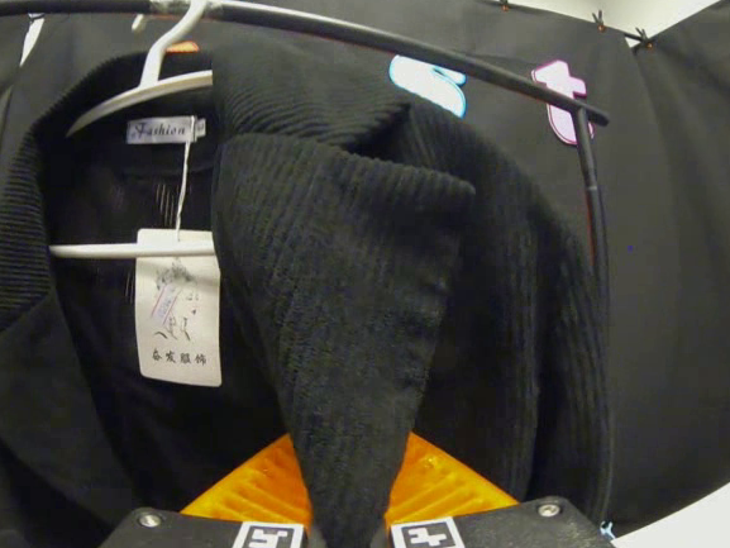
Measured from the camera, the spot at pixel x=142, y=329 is 21.2 cm away.
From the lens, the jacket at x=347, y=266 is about 12.0 cm away.
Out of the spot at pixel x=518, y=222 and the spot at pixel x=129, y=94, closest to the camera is the spot at pixel x=518, y=222.
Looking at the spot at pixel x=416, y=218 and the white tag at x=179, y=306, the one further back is the white tag at x=179, y=306.
